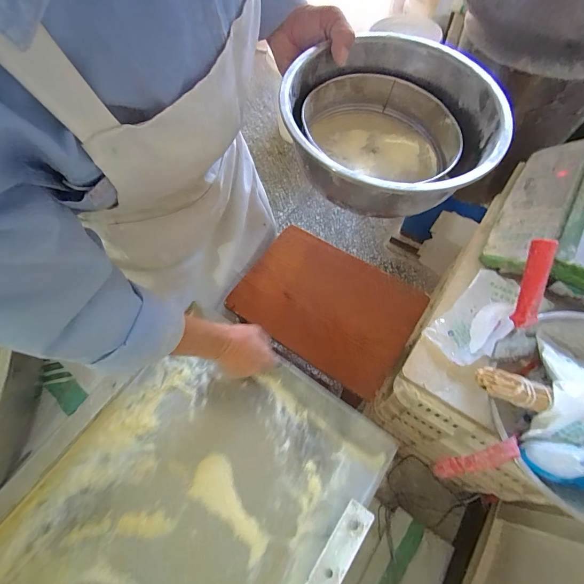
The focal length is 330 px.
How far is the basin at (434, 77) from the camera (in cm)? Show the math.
Edge pixels: (281, 119), (514, 119)
True span ≈ 25.2 cm
Span in pixels = 514 − 281 = 233 px
Distance = focal length × true span / span in pixels = 330 × 25.2 / 233 = 35.7 cm
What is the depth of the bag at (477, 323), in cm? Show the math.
Edge pixels: (514, 281), (445, 357)
True span ≈ 16.1 cm
Span in pixels = √((514 − 445)² + (357 − 281)²) = 103 px
Distance = focal length × true span / span in pixels = 330 × 16.1 / 103 = 51.6 cm
